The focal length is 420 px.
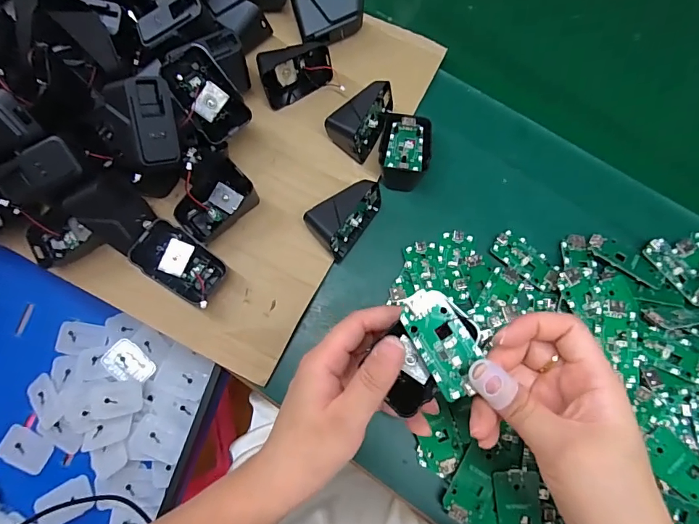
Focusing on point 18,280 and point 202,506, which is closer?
point 202,506

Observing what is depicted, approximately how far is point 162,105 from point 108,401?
1.443 feet

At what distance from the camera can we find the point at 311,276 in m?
0.360

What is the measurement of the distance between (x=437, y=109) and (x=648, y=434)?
0.325 m

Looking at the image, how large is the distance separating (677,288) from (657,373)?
0.081 metres

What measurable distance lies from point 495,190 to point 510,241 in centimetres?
5.1

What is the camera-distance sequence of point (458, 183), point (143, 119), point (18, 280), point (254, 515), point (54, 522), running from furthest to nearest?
point (18, 280) > point (54, 522) > point (458, 183) > point (143, 119) > point (254, 515)

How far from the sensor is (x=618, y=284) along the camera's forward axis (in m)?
0.344

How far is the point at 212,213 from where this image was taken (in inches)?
14.54

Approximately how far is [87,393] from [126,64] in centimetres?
44.0

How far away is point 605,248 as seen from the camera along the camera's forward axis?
363 mm

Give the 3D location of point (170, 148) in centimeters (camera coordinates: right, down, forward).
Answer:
(-13.9, -8.8, 32.6)

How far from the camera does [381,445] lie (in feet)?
1.085

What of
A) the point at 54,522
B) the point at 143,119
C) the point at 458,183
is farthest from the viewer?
the point at 54,522

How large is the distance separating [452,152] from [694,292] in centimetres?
23.5

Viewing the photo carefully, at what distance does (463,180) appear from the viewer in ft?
1.271

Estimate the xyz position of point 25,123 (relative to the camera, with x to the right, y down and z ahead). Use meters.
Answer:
(-0.252, -0.108, 0.330)

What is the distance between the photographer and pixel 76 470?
0.580m

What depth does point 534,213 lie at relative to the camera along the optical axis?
0.376 meters

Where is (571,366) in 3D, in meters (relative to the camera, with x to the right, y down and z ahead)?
(0.121, 0.057, 0.227)

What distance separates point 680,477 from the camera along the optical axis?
1.004 feet

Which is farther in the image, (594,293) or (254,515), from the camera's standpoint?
(594,293)

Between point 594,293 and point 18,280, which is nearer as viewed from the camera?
point 594,293
